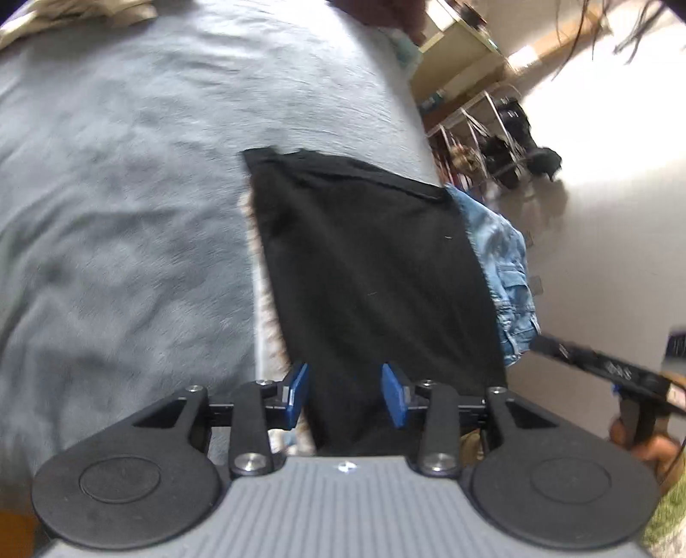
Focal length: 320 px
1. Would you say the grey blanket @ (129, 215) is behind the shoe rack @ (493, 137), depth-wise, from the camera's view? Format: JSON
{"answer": false}
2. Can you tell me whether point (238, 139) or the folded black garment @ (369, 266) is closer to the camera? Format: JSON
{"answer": "folded black garment @ (369, 266)"}
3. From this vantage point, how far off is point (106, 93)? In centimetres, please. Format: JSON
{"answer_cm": 27.4}
